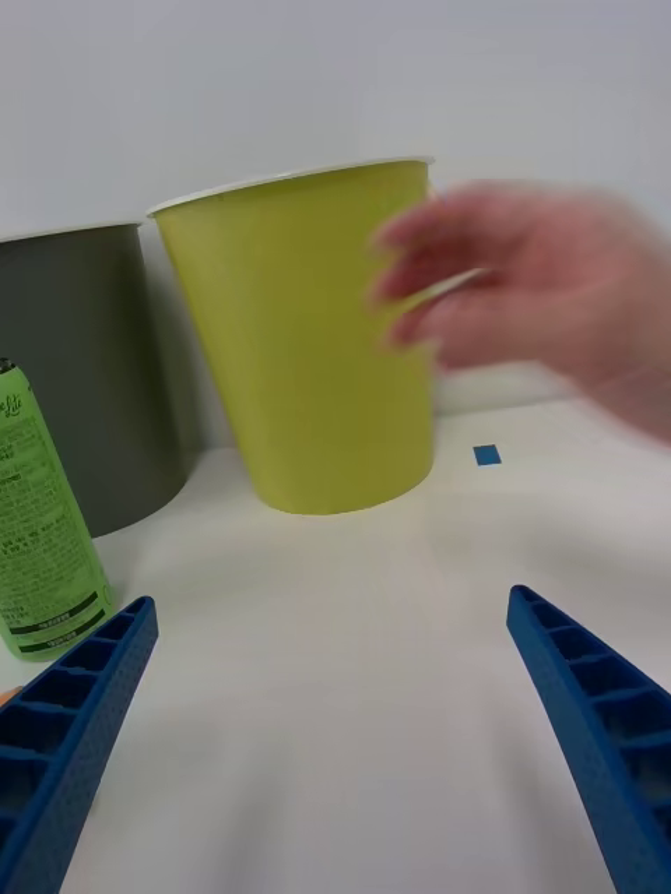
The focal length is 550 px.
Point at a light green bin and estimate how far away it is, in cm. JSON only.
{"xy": [312, 337], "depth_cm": 35.7}
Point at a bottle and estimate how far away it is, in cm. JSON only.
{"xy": [42, 538], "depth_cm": 29.4}
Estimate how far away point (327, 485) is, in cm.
40.6
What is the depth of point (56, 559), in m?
0.301
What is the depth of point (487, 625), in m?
0.282
